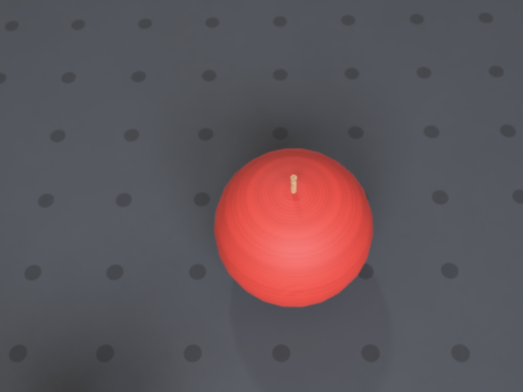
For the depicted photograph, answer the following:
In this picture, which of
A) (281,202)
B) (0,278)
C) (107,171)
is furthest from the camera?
(107,171)

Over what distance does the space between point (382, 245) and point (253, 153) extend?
8.2cm

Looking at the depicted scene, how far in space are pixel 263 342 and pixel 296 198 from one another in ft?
0.248

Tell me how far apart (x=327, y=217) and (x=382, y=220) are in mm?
74

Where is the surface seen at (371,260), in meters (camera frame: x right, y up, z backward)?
(0.052, -0.030, -0.338)

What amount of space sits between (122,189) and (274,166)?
0.337 ft

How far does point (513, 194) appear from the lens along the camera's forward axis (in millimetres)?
352

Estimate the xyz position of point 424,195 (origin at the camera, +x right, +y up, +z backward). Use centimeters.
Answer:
(8.1, 0.0, -35.4)

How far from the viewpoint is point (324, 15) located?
41.5cm

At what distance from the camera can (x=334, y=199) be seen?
0.936 feet

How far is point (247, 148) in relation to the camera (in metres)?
0.371

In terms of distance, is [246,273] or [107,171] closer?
[246,273]

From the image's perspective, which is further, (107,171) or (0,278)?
(107,171)

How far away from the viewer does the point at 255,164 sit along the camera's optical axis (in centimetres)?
30.0

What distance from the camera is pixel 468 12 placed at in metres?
0.413

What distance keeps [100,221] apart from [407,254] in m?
0.150

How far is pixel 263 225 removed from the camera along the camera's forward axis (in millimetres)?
282

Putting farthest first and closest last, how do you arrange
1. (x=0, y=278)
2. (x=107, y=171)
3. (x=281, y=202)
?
(x=107, y=171), (x=0, y=278), (x=281, y=202)

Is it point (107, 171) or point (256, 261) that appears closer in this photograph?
point (256, 261)

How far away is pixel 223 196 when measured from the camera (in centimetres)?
30.3

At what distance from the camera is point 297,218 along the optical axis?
0.918 ft

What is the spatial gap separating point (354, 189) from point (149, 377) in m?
0.122

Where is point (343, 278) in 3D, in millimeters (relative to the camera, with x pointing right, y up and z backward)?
(34, -34, -293)
